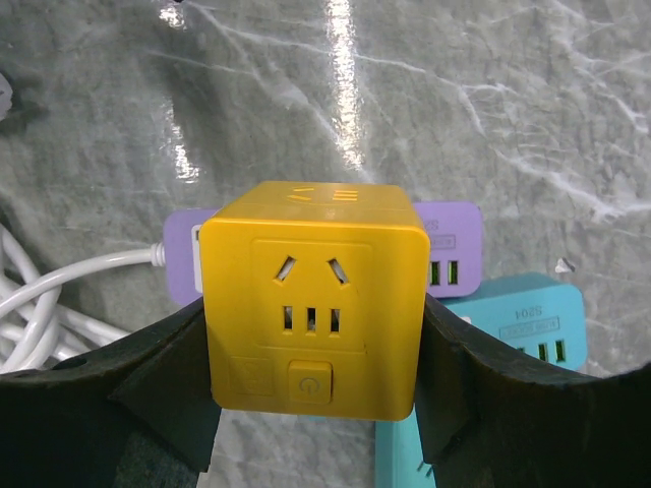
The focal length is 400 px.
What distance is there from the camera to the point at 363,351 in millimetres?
107

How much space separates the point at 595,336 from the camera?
9.60 inches

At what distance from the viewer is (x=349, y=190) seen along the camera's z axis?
140mm

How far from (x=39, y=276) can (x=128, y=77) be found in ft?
0.377

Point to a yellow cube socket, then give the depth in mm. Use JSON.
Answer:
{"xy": [313, 305], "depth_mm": 103}

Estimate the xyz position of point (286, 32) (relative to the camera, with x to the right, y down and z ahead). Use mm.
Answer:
(-25, -113, 214)

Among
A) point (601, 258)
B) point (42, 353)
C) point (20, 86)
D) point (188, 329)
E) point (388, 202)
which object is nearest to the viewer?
point (188, 329)

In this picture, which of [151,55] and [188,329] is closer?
[188,329]

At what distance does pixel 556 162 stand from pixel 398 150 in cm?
9.4

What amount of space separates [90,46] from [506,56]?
0.226 m

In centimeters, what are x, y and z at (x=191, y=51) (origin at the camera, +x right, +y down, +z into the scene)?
(-7.6, -10.2, 21.3)

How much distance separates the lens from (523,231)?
0.234 meters

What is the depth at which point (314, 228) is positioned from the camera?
9.8 centimetres

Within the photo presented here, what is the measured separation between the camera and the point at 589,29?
223 mm

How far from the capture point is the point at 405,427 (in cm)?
20.9

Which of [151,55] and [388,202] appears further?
[151,55]

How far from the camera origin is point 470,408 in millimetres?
74

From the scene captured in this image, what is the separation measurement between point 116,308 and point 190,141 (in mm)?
103
